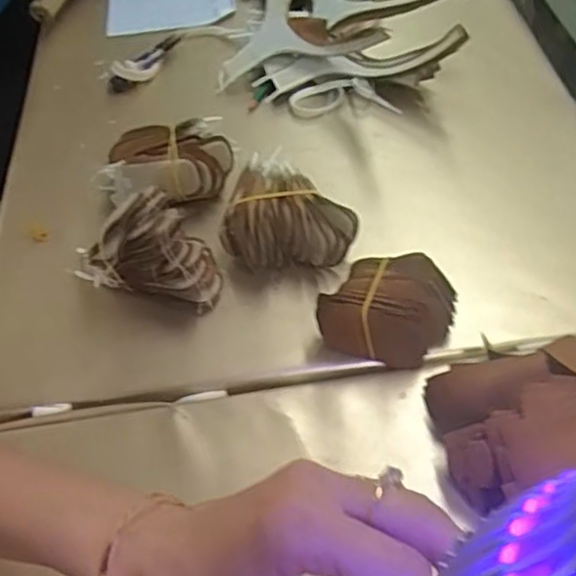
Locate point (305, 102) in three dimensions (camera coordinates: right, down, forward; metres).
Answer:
(0.017, -0.175, 0.621)

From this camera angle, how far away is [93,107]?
62.2cm

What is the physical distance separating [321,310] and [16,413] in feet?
0.679

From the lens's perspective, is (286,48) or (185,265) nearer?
(185,265)

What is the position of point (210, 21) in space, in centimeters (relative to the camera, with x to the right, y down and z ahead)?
(-8.3, -29.0, 71.6)

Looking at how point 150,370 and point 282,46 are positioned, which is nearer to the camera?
point 150,370

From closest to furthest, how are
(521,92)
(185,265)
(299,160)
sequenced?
(185,265)
(299,160)
(521,92)

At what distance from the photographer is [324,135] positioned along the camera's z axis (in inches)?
23.20

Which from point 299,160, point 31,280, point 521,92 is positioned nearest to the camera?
point 31,280

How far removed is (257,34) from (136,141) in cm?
18.0

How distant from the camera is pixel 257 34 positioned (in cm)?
63.1

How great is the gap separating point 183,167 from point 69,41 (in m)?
0.279

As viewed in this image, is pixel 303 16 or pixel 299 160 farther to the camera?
pixel 303 16

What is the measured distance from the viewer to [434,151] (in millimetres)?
590

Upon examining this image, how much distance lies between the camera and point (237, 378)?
1.480 feet

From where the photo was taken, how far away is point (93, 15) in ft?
2.326

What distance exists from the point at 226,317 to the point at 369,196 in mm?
167

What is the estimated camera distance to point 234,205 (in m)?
0.485

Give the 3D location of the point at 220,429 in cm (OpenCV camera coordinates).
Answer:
(-4.3, 9.0, 42.3)

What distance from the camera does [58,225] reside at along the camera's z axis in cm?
52.5

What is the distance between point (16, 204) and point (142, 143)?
0.112 metres

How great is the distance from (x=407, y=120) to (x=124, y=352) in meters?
0.329

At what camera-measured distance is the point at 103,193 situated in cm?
53.9
